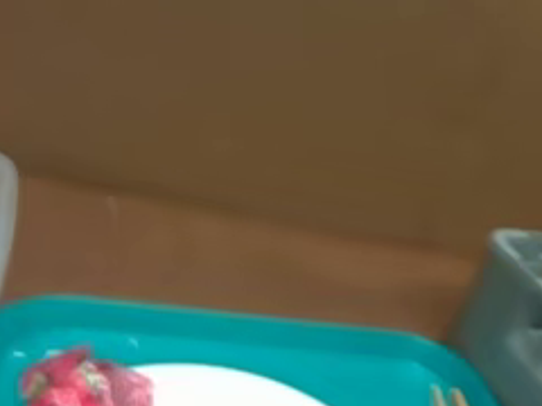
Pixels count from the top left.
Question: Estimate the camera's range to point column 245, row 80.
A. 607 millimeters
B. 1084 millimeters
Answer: A

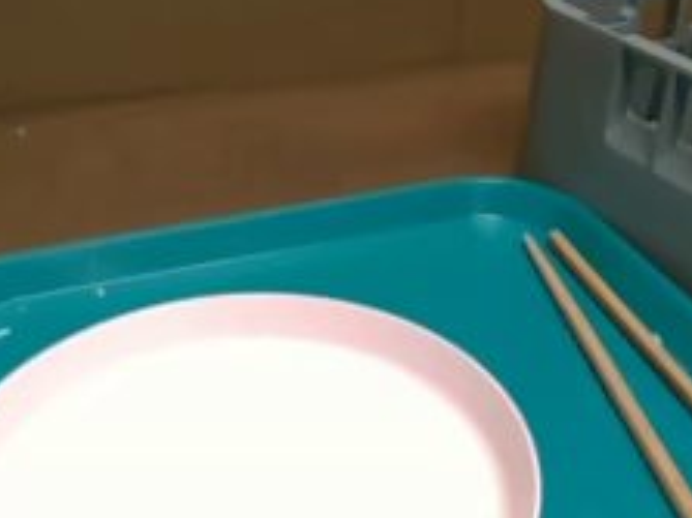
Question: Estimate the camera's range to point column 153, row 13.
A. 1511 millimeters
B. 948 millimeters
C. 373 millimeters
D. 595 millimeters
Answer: D

